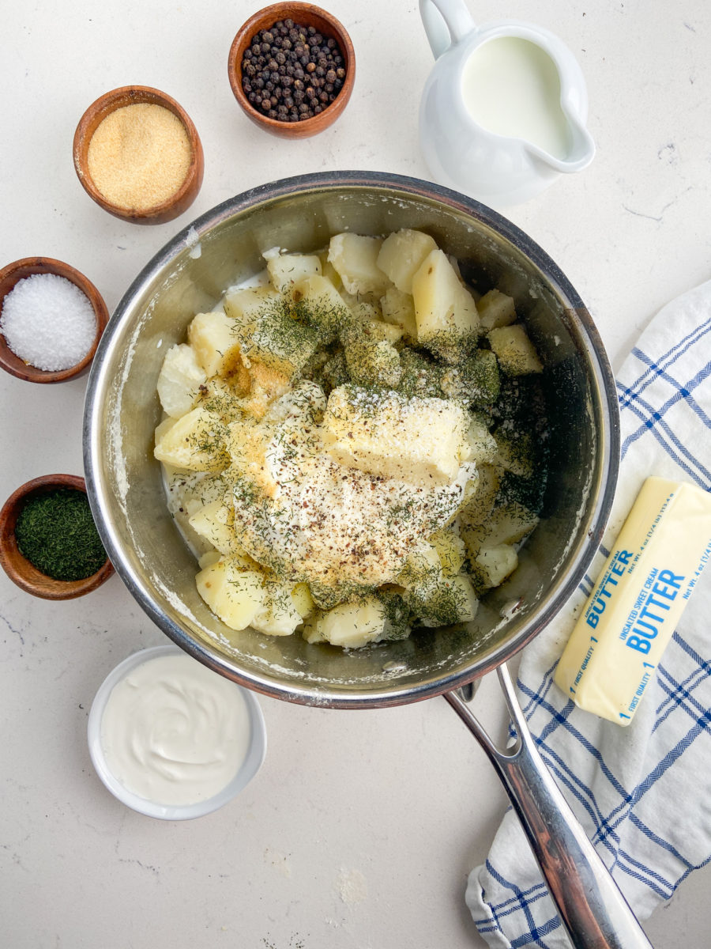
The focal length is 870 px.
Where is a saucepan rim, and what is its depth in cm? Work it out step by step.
Location: (603, 421)
Endpoints: (326, 706), (394, 175)
Span in pixels = √((394 − 326)² + (706 − 175)²) = 535 px
Physical span ≈ 21.6 cm
Distance from the camera = focal length × physical span ÷ span in pixels = 870 × 21.6 ÷ 535 = 35.1 cm
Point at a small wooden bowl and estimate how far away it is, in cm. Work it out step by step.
Location: (91, 128)
Endpoints: (99, 98), (180, 213)
Span in pixels = √((180 − 99)² + (213 − 98)²) = 141 px
Physical span ≈ 6.5 cm
Distance from the camera = focal length × physical span ÷ span in pixels = 870 × 6.5 ÷ 141 = 40.1 cm
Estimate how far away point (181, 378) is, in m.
0.392
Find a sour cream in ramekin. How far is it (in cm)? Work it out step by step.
Location: (174, 735)
Endpoints: (98, 696), (253, 775)
Span in pixels = √((253 − 98)² + (775 − 696)²) = 174 px
Physical span ≈ 8.6 cm
Distance from the camera = focal length × physical span ÷ span in pixels = 870 × 8.6 ÷ 174 = 43.0 cm
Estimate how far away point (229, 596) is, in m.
0.375
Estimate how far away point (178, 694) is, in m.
0.428
